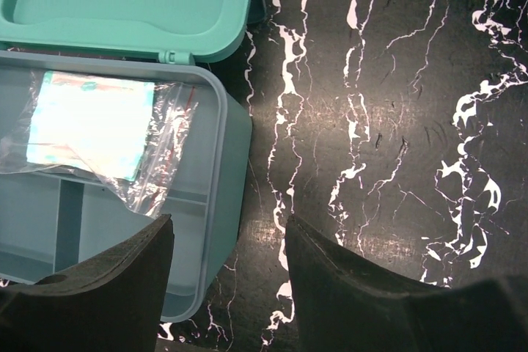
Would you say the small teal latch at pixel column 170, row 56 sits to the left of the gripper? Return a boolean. True
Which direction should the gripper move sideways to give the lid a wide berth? Right.
